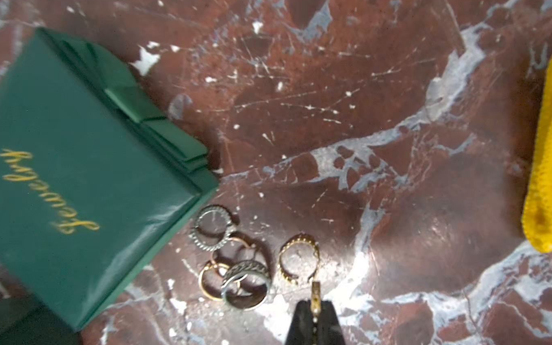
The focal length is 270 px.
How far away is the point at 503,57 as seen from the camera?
101 mm

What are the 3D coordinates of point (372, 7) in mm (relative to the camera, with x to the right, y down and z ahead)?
(40, -64, 107)

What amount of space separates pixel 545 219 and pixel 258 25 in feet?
0.463

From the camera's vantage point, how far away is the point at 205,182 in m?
0.123

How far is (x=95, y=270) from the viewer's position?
12.7cm

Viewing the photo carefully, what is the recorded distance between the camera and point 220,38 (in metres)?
0.121

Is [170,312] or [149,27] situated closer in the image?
[149,27]

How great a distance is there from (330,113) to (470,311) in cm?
11.1

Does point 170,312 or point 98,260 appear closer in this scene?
point 98,260

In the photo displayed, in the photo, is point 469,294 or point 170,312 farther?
point 170,312

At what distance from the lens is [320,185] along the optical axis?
12.6 centimetres

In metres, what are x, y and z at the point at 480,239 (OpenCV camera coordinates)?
(0.095, 0.029, 0.117)

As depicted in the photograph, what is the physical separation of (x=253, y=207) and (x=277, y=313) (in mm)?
52

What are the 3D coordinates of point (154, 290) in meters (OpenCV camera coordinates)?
(-0.060, 0.055, 0.152)

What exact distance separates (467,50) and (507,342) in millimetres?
131

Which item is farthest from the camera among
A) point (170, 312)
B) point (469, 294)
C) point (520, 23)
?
point (170, 312)

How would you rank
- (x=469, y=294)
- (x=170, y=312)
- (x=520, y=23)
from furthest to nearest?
(x=170, y=312) → (x=469, y=294) → (x=520, y=23)

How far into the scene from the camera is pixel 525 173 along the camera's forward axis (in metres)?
0.108

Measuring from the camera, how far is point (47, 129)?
0.387 ft

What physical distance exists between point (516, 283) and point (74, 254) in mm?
196

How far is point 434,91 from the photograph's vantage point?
4.27 inches

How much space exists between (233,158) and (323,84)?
0.052 m

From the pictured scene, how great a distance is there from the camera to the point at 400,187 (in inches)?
4.69
